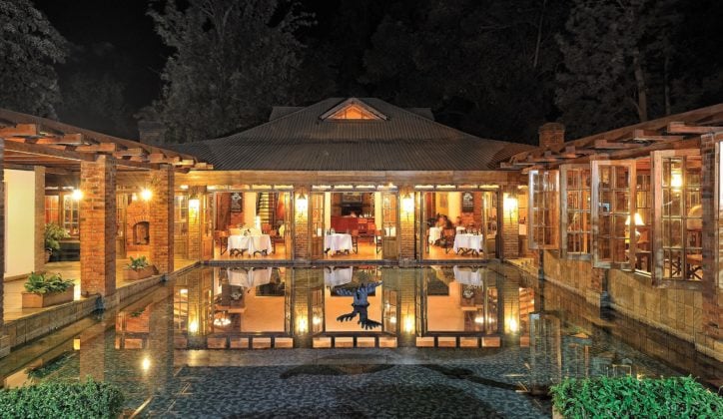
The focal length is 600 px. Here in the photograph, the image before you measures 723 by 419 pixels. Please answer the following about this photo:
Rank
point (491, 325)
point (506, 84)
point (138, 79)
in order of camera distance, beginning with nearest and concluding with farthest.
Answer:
point (491, 325) < point (506, 84) < point (138, 79)

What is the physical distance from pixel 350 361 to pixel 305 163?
12.1 m

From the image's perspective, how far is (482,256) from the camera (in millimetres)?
18828

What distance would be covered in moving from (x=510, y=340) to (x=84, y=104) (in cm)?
5558

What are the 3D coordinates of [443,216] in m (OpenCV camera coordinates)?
(3.42, 0.31, 24.81)

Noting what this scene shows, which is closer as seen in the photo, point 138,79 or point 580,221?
point 580,221

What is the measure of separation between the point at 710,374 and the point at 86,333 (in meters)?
8.49

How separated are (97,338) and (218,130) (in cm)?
2873

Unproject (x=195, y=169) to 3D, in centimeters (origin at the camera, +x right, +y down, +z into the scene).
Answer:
(-484, -118, 1739)

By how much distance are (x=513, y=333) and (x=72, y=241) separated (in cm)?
1444

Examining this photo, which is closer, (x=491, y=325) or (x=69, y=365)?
(x=69, y=365)

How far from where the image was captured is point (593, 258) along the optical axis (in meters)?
10.6

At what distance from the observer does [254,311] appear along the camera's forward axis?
10.7 metres

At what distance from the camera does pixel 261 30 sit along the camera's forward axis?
128 feet

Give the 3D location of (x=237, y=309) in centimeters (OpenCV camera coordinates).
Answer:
(-226, 182, 1084)

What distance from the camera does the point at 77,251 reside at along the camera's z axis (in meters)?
17.8

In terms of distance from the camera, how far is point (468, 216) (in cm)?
2372

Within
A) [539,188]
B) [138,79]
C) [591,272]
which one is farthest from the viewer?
[138,79]

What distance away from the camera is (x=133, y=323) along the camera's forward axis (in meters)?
9.77

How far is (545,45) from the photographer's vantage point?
38625mm

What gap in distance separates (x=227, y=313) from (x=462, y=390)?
209 inches

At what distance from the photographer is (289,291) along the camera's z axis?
13125 mm

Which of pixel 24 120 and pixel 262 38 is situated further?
pixel 262 38
